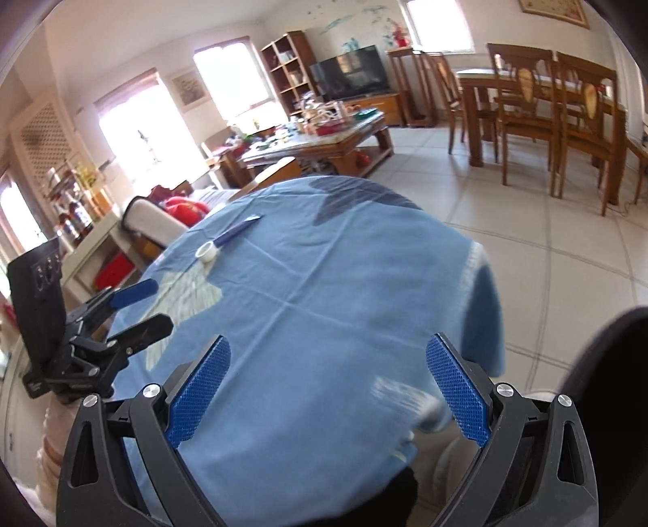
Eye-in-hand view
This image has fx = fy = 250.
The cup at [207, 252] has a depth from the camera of 14.7 inches.
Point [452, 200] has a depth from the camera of 57.6 inches.
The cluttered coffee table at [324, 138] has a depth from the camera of 70.1 inches.
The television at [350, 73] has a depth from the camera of 111.4 inches.
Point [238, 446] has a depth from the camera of 5.9 inches.
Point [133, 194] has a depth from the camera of 101.5 inches.
